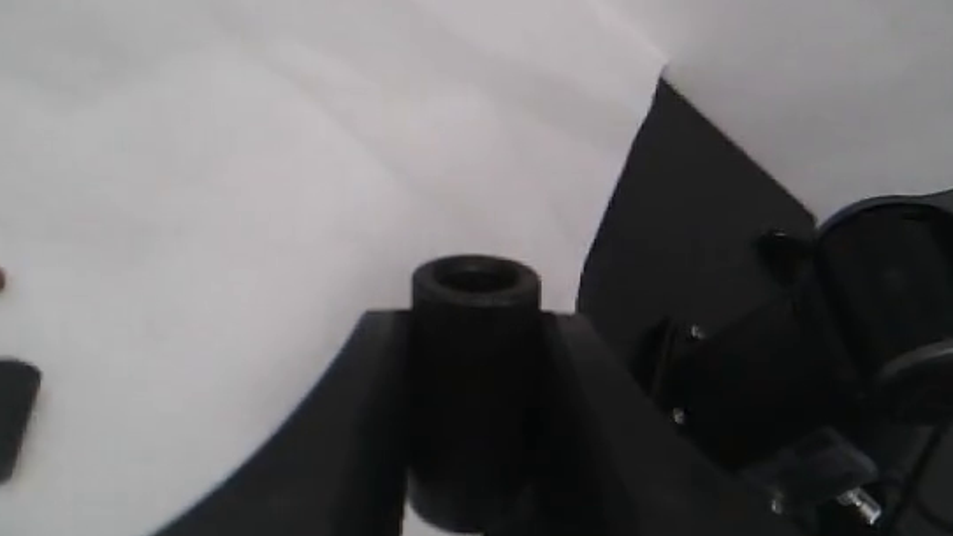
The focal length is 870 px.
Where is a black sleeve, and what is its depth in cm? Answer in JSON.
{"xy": [475, 394], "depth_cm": 10.2}
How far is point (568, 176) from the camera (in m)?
0.552
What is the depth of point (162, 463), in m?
0.299
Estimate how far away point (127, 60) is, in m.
0.400
